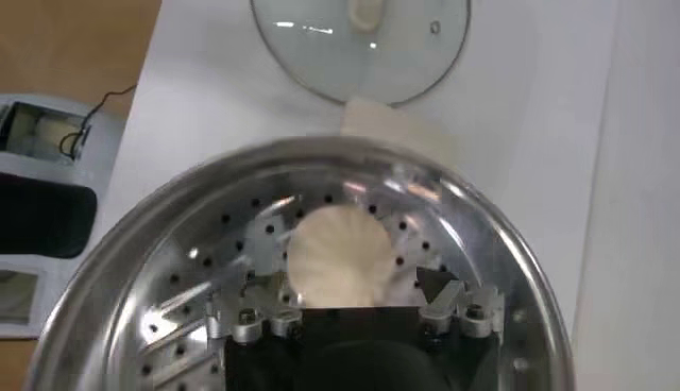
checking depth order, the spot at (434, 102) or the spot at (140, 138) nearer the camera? The spot at (140, 138).
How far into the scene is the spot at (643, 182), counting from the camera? 475 millimetres.
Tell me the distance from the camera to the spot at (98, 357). 222 millimetres.
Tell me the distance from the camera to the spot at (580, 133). 476 millimetres.
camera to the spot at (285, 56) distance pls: 420 millimetres.
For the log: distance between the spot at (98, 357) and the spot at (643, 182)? 635 millimetres.
